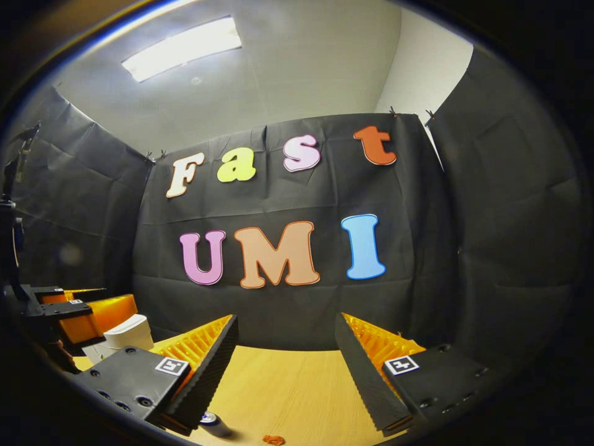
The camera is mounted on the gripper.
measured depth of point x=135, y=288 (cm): 92.6
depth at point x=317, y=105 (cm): 210.9
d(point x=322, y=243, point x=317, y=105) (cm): 214.3
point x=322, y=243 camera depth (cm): 84.4
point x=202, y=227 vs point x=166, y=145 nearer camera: point x=202, y=227
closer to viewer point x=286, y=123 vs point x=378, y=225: point x=378, y=225
